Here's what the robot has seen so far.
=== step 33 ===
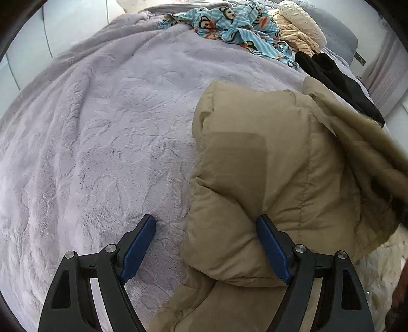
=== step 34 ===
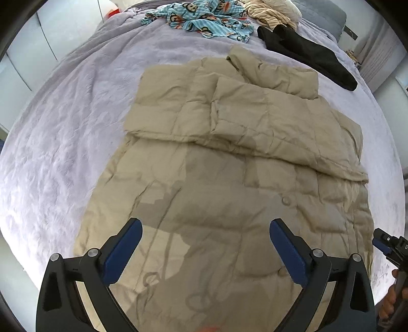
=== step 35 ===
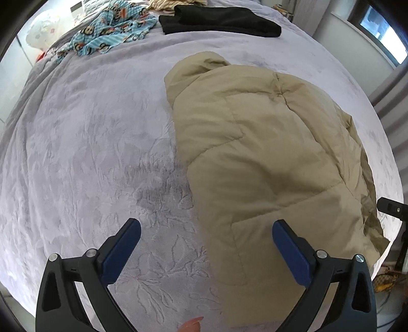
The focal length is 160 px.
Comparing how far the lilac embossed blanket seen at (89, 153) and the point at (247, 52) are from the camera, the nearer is the lilac embossed blanket seen at (89, 153).
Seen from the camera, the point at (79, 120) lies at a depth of 24.3 cm.
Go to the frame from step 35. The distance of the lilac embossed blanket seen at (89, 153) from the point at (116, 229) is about 14.1 cm.
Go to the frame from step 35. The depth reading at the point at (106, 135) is 23.3 cm.
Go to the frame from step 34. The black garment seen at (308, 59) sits 38.8 cm from the camera.
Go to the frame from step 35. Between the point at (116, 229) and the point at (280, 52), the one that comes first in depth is the point at (116, 229).
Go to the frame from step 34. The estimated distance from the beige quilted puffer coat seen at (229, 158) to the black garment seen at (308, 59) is 58.2 cm.
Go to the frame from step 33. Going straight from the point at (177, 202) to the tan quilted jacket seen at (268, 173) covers 7.2 cm.
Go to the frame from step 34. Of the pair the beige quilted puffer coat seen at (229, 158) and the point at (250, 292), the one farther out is the beige quilted puffer coat seen at (229, 158).
